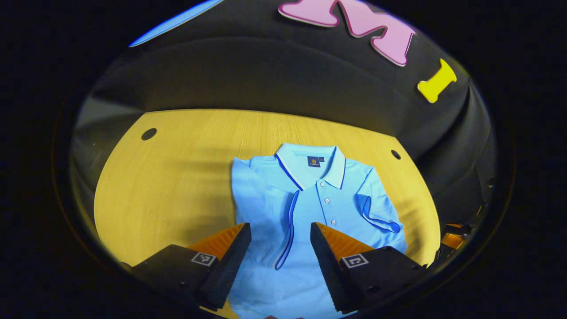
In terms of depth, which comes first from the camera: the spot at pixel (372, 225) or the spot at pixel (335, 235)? spot at pixel (335, 235)
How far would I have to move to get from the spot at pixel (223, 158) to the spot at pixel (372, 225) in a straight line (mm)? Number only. 356
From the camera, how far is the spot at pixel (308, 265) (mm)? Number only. 164
